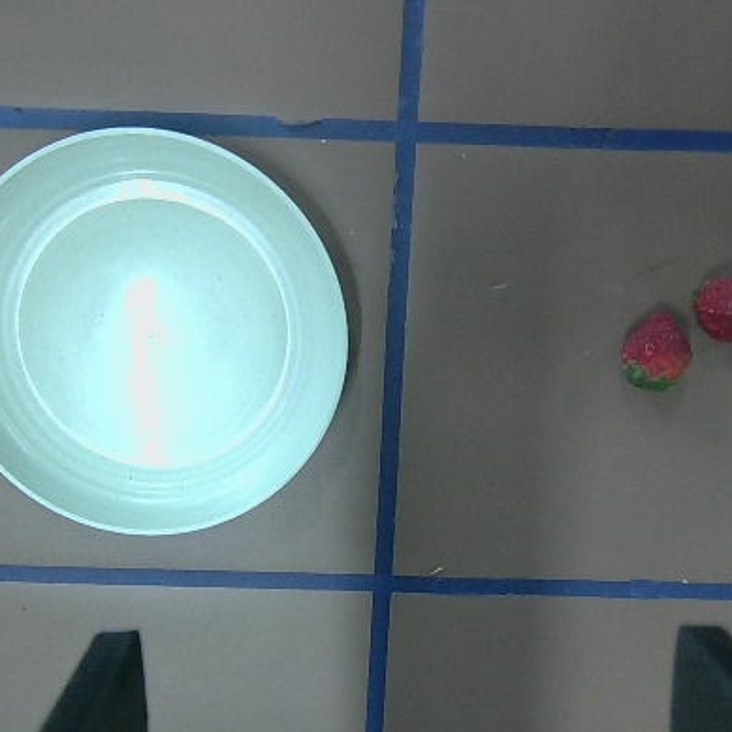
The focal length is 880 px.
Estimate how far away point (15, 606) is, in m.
0.48
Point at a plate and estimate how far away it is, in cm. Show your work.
Pixel: (143, 317)
Opposite edges: (143, 128), (143, 533)
Apparent span = 533 - 128 = 405 px
Actual span ≈ 19.6 cm
Distance = focal length · actual span / apparent span = 880 · 19.6 / 405 = 42.6 cm
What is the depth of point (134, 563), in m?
0.48
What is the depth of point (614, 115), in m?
0.43
